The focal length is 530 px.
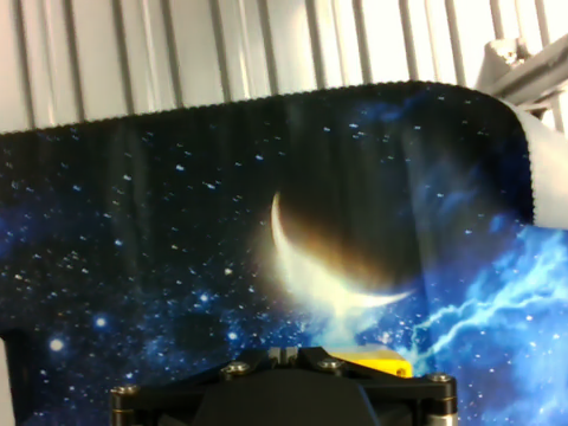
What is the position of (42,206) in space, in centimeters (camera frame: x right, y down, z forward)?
(-19.4, -0.5, 43.2)

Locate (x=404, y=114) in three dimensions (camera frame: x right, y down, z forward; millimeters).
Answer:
(102, -84, 455)

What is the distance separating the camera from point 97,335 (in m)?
0.429

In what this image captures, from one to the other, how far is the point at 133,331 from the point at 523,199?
13.54 inches

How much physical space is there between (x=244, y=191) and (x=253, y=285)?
0.079m

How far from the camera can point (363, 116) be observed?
0.453 meters

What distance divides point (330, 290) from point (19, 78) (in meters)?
0.307

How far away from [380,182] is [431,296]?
104mm

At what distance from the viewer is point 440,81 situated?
458 millimetres

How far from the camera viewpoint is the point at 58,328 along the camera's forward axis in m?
0.427

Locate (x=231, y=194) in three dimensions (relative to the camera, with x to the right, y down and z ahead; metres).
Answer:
(-0.044, -0.015, 0.442)

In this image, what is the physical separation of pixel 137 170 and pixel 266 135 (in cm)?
11.0

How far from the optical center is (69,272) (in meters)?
0.430

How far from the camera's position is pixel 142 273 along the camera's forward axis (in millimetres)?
434

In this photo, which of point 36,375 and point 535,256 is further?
point 535,256

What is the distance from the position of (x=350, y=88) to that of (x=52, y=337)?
0.317 m

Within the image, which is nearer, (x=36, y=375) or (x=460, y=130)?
(x=36, y=375)

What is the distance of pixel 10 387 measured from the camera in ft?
1.263

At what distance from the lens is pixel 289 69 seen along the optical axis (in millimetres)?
453

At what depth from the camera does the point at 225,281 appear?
43.8 cm
